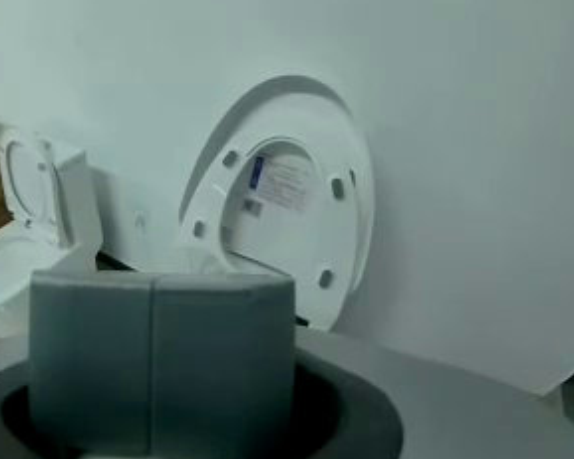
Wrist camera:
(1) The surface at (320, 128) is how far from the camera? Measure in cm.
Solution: Close to 59.4cm.
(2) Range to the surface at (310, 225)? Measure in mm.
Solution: Its depth is about 699mm.
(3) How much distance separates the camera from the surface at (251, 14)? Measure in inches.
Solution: Looks like 21.6in.
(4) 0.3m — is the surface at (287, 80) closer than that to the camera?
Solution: no
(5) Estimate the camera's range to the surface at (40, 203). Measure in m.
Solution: It's about 0.770m away.
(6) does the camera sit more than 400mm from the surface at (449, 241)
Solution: yes
